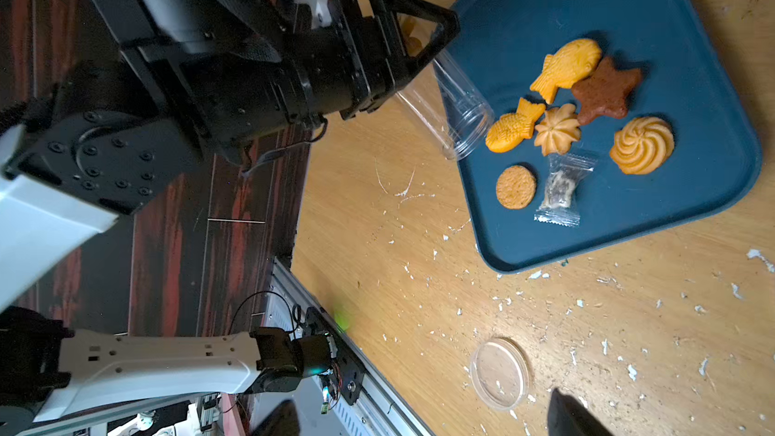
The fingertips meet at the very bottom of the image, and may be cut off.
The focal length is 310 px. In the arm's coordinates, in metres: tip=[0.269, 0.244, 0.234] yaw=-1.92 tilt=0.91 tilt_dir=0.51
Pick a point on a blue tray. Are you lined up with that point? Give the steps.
Blue tray: at (530, 6)
Spot straight below the gripper: (613, 320)
Gap right in the picture ≈ -0.061 m
Gap up in the picture ≈ 0.287 m
Picture right, in the arm's axes = (cos(yaw), sin(yaw)) = (cos(-1.92), sin(-1.92)) = (-0.342, -0.940)
Picture up, in the arm's axes = (-sin(yaw), cos(yaw)) = (0.940, -0.342)
Move = gap right × picture right + gap up × picture up = -0.061 × (-0.342, -0.940) + 0.287 × (0.940, -0.342) = (0.291, -0.041) m
Target = tip + move = (0.269, 0.244) + (0.291, -0.041) = (0.560, 0.203) m
Length of the move = √(0.291² + (-0.041)²) = 0.294 m
Lined up (within 0.02 m)? 0.294 ≥ 0.02, so no
